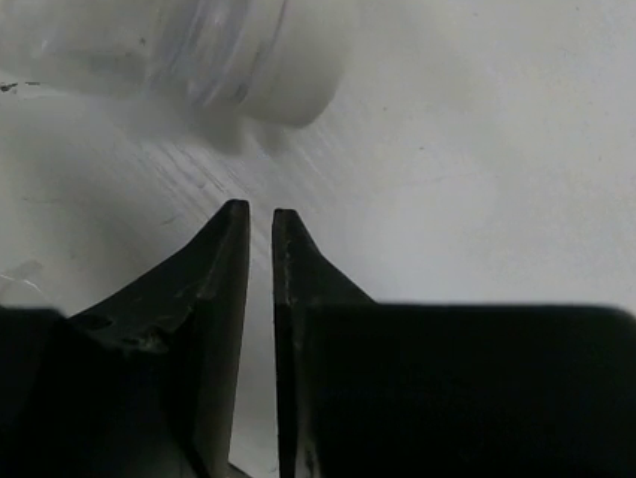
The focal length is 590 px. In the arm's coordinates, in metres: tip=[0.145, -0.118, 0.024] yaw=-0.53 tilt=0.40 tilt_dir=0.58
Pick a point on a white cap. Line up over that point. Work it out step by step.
White cap: at (300, 50)
Where the gripper would land: (247, 179)
Offset right in the picture: about 0.014 m
Offset up in the picture: about 0.037 m
Picture right, in the arm's axes = (cos(yaw), sin(yaw)) = (cos(-0.53), sin(-0.53)) = (0.863, -0.506)
Picture up, in the arm's axes = (-sin(yaw), cos(yaw)) = (0.506, 0.863)
Move = offset right * picture right + offset up * picture up = 0.014 * (0.863, -0.506) + 0.037 * (0.506, 0.863) = (0.031, 0.025) m
Target = tip + move = (0.145, -0.118) + (0.031, 0.025) = (0.176, -0.093) m
Length of the move = sqrt(0.031^2 + 0.025^2) = 0.040 m
Lined up before the move (within 0.02 m)? 0.040 >= 0.02, so no
